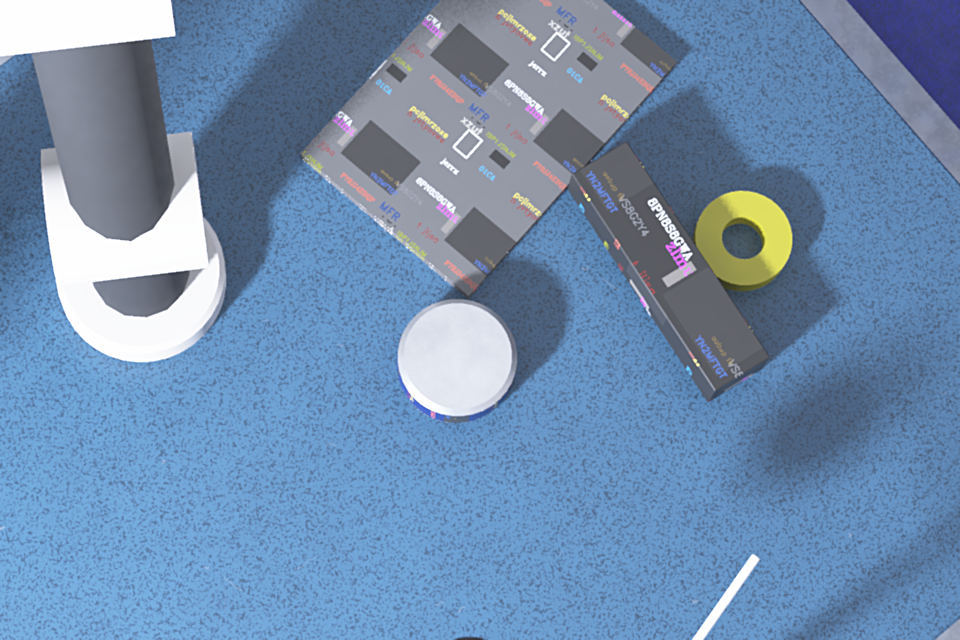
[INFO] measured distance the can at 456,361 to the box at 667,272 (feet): 0.5
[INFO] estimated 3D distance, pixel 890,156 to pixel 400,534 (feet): 1.5
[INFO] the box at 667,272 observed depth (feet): 7.1
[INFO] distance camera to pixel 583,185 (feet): 7.2
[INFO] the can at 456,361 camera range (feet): 7.1
